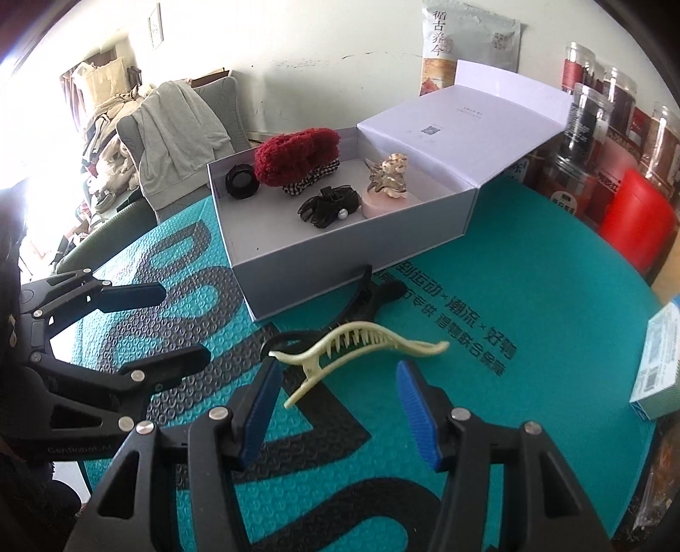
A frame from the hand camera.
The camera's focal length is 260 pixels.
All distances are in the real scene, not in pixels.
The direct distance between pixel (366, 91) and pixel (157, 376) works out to 70.2 cm.
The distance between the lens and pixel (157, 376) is 10.0 cm.
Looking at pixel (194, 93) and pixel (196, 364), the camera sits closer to pixel (196, 364).
